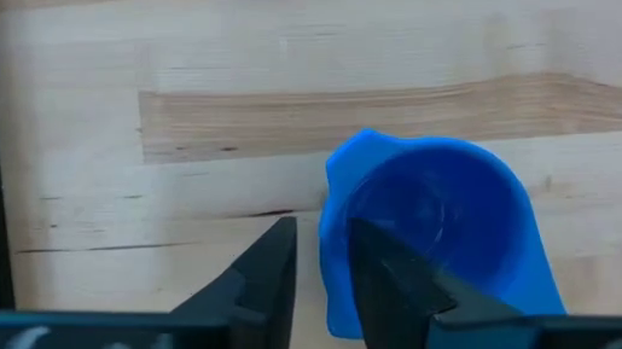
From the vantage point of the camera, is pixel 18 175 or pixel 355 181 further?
pixel 18 175

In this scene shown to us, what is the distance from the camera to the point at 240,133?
133 millimetres

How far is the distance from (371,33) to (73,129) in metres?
0.107

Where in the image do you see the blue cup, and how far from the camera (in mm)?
(432, 231), 128 mm

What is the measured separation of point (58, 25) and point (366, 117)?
109 millimetres

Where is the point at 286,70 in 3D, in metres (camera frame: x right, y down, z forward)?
(-0.008, -0.035, 0.132)

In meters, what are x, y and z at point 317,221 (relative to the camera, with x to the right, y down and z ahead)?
(0.002, 0.016, 0.137)

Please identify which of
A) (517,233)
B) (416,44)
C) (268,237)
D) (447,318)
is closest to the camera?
(447,318)

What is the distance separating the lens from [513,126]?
13.8 cm

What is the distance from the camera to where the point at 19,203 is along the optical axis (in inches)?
5.12

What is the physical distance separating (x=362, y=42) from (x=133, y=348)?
0.394 ft

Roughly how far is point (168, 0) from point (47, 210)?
8.4 centimetres

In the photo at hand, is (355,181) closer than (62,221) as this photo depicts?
Yes

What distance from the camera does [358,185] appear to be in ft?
0.336

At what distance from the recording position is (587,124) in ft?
0.458

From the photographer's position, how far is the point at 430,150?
10.2cm

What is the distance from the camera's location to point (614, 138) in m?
0.141

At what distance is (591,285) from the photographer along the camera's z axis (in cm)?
14.4
